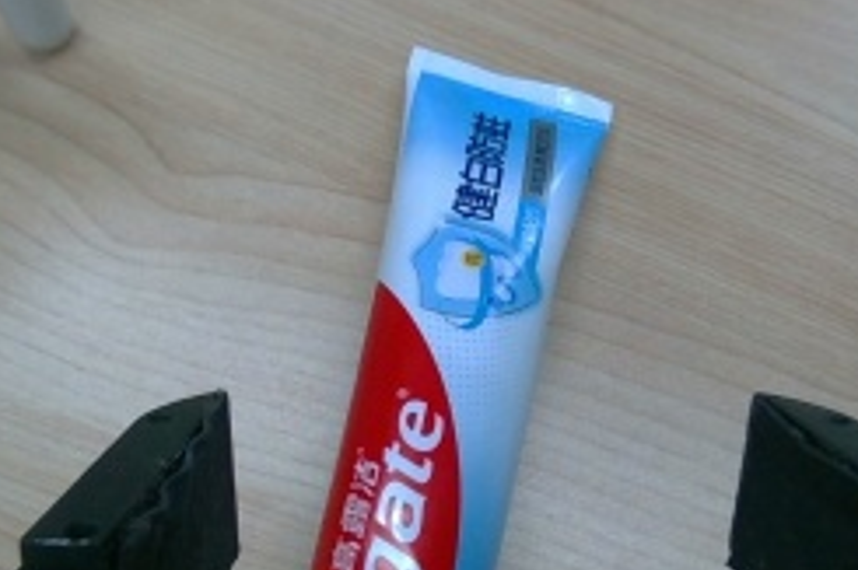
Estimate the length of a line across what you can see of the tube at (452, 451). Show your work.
Actual size ≈ 3.7 cm
Endpoints: (347, 426), (513, 466)
Size in pixels = √((513 - 347)² + (466 - 426)²) = 171 px
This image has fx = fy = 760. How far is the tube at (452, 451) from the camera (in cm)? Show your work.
Depth = focal length × actual size / size in pixels = 760 × 3.7 / 171 = 16.4 cm
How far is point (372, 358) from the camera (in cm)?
17.0
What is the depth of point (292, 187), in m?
0.208
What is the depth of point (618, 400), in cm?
19.7
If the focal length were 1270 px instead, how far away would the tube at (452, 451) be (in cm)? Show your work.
Depth = focal length × actual size / size in pixels = 1270 × 3.7 / 171 = 27.5 cm
